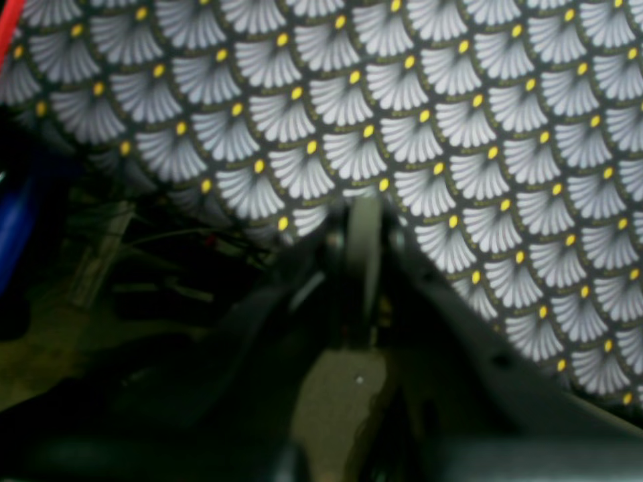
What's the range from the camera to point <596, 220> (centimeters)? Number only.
17.2
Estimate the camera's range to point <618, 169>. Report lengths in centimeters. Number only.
17.2
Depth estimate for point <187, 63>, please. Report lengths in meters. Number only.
0.176
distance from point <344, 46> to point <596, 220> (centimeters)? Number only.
15.3
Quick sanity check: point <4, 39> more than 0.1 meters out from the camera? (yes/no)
yes
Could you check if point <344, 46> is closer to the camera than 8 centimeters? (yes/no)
no
